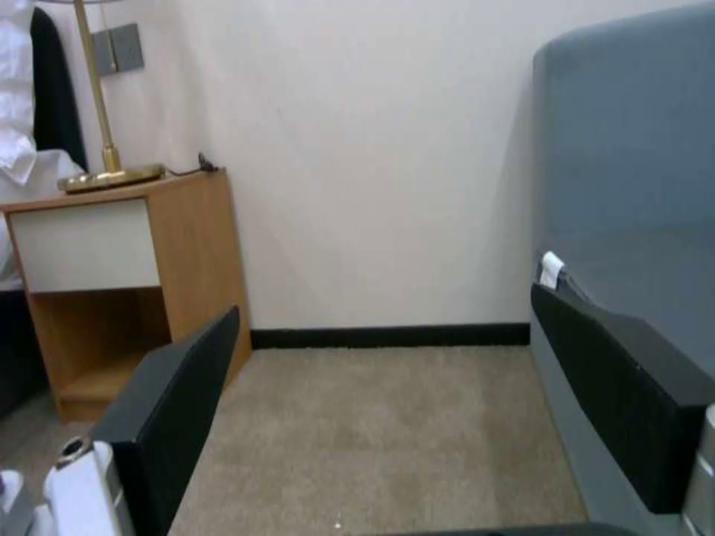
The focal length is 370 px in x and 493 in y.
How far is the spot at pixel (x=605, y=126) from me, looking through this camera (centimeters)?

Around 70.6 cm.

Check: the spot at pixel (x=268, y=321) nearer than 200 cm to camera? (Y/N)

Y

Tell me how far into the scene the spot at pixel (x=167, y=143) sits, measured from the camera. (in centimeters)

Around 108.6 cm.

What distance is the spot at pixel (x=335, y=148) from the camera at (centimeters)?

It's roughly 99.2 cm from the lens.

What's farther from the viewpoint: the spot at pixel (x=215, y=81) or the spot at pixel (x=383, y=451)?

The spot at pixel (x=215, y=81) is further away.

